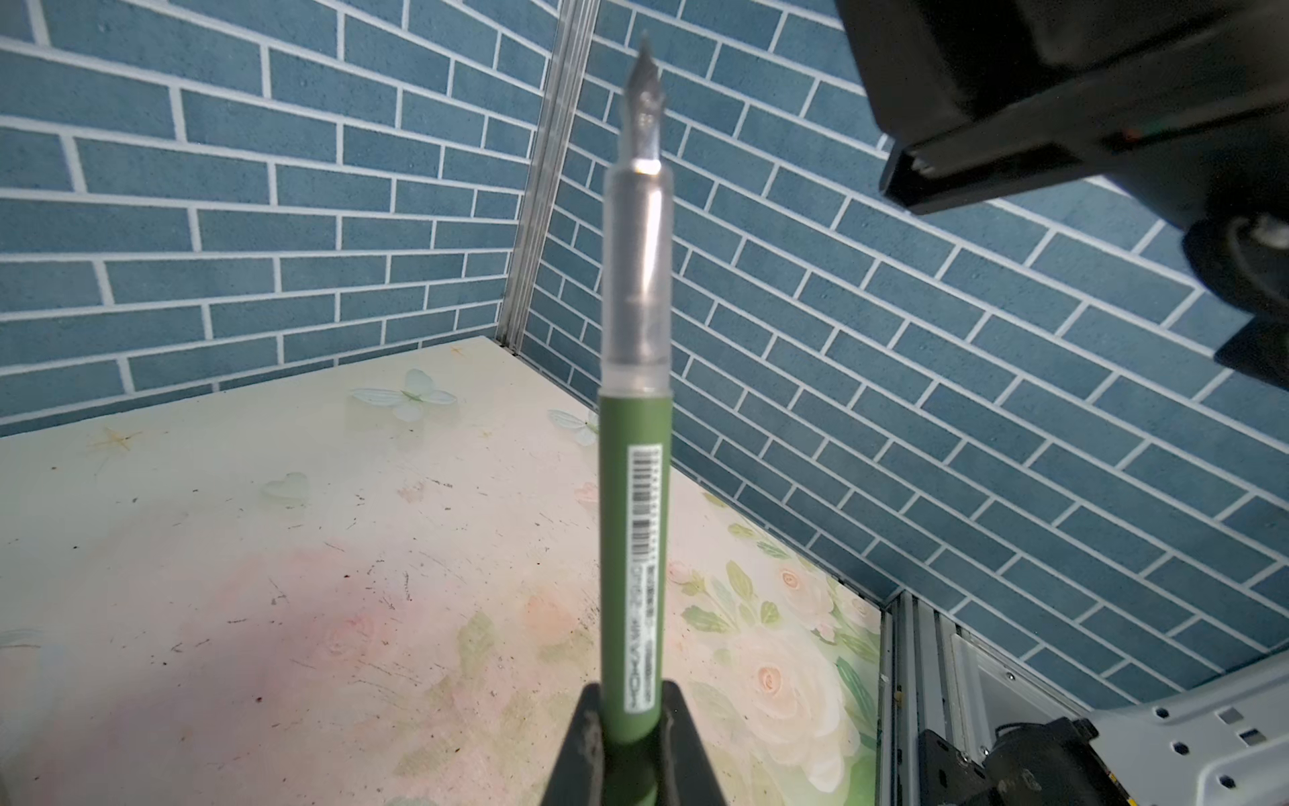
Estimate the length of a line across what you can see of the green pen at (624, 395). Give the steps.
True size ≈ 1.1 cm
Edges: (599, 395), (671, 395)
Size in the image = 671 - 599 = 72 px
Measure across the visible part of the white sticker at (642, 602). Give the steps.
True size ≈ 4.4 cm
Edges: (640, 713), (645, 445)
Size in the image = √((645 - 640)² + (713 - 445)²) = 268 px
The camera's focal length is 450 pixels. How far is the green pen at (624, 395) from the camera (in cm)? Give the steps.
Depth = focal length · true size / size in the image = 450 · 1.1 / 72 = 6.9 cm
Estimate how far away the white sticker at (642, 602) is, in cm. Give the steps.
Depth = focal length · true size / size in the image = 450 · 4.4 / 268 = 7.4 cm
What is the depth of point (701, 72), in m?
0.55
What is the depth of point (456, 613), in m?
0.38
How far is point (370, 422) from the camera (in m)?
0.51
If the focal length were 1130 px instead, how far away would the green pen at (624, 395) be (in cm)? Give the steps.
Depth = focal length · true size / size in the image = 1130 · 1.1 / 72 = 17.3 cm
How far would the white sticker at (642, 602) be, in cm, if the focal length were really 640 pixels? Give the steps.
Depth = focal length · true size / size in the image = 640 · 4.4 / 268 = 10.5 cm
